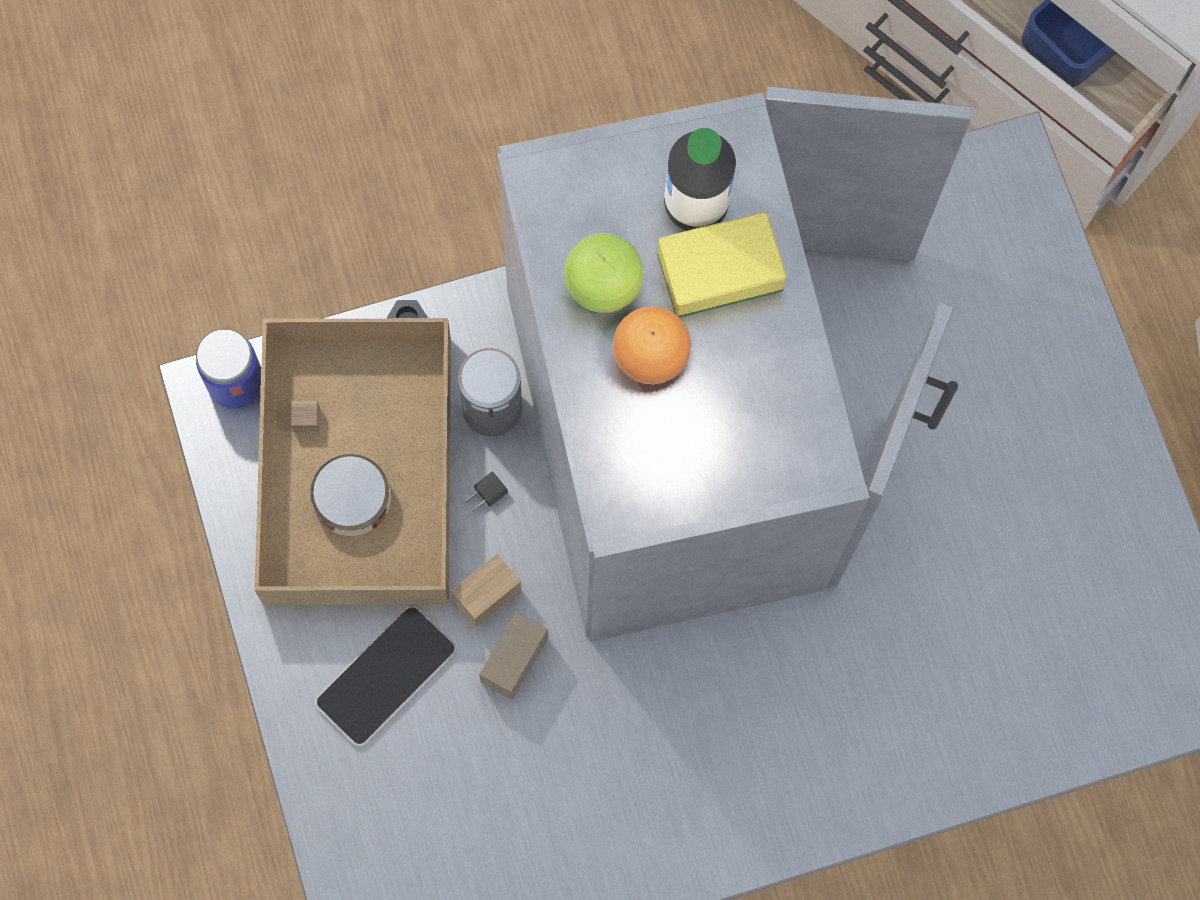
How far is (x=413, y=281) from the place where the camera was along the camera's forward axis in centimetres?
366.0

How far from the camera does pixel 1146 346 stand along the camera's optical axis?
3.648 metres

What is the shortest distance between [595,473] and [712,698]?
1.476 feet

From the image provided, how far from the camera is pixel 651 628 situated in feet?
8.691

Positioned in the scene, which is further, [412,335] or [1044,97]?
[1044,97]

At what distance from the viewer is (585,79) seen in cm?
374.9

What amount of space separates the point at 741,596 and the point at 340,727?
0.447m

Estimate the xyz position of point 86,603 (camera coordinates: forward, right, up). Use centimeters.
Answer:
(352.4, -73.6, -22.0)

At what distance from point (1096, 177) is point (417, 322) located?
1.202 metres

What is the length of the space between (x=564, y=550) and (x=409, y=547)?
0.168m

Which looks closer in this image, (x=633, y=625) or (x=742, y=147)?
(x=742, y=147)

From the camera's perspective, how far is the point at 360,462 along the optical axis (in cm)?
265.5

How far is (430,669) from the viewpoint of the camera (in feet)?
8.616

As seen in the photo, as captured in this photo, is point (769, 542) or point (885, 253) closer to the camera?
point (769, 542)

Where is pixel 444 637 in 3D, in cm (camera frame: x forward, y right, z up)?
(263.5, -16.7, -20.1)

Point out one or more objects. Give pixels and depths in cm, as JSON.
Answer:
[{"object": "can", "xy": [490, 392], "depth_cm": 259.0}, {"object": "sponge", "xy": [721, 264], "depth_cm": 228.7}]

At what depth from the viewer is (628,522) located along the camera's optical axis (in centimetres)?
226.1

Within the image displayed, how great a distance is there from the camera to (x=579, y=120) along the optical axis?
12.242 feet
